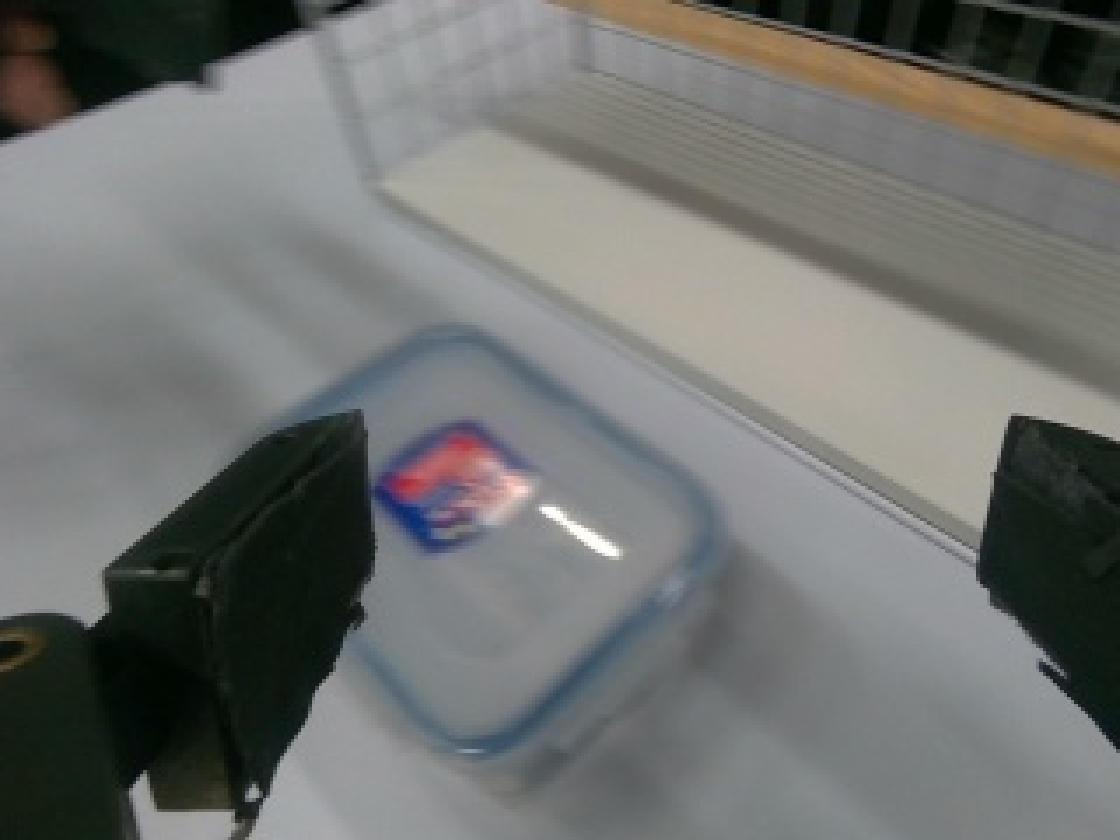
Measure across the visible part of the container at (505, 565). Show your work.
Real size ≈ 8.6 cm
Edges: (359, 653), (605, 419)
Size in pixels = √((605 − 359)² + (653 − 419)²) = 340 px
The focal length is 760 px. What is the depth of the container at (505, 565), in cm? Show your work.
Distance from the camera = focal length × real size ÷ size in pixels = 760 × 8.6 ÷ 340 = 19.2 cm
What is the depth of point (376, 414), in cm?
21.9
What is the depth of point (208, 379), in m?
0.309
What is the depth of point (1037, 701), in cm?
20.2
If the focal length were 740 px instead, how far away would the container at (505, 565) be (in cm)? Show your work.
Distance from the camera = focal length × real size ÷ size in pixels = 740 × 8.6 ÷ 340 = 18.7 cm
